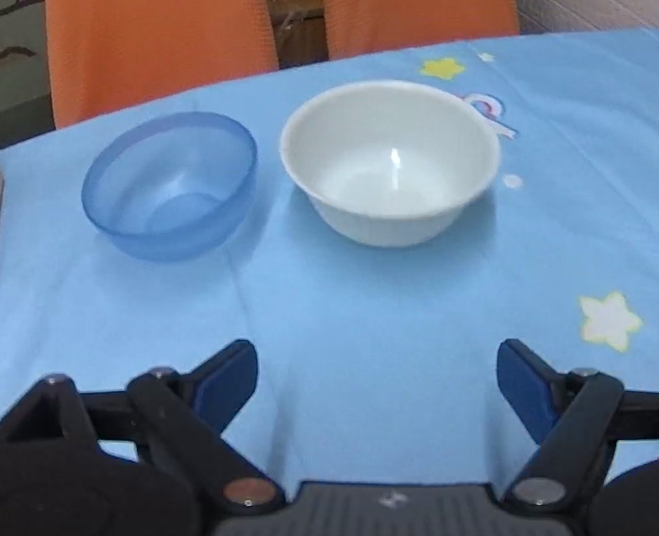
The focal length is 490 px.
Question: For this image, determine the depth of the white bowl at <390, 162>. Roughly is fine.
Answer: 30cm.

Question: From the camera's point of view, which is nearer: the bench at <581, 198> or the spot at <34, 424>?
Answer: The spot at <34, 424>.

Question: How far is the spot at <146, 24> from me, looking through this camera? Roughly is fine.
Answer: 66cm.

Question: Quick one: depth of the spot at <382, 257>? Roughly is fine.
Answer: 26cm.

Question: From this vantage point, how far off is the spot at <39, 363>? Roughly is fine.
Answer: 23cm.

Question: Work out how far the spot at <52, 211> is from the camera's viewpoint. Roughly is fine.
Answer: 30cm.

